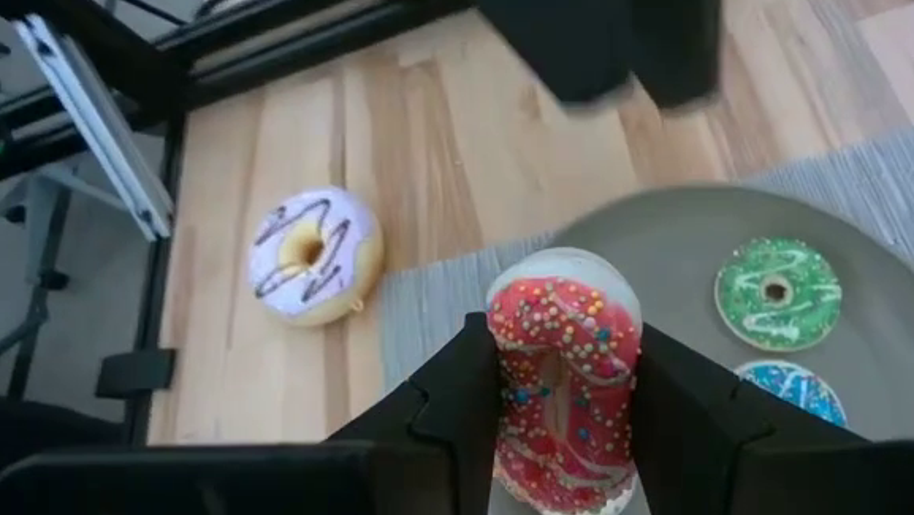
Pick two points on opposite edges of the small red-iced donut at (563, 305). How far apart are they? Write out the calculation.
Actual size ≈ 2.2 cm
Edge pixels: (506, 387), (632, 387)
Size in pixels = 632 - 506 = 126 px
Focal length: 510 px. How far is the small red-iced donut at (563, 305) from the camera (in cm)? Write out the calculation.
Distance from the camera = focal length * actual size / size in pixels = 510 * 2.2 / 126 = 8.9 cm
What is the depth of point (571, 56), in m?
0.075
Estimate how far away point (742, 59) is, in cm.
28.4
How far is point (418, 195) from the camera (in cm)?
31.5
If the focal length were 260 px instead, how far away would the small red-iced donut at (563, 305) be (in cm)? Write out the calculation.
Distance from the camera = focal length * actual size / size in pixels = 260 * 2.2 / 126 = 4.5 cm
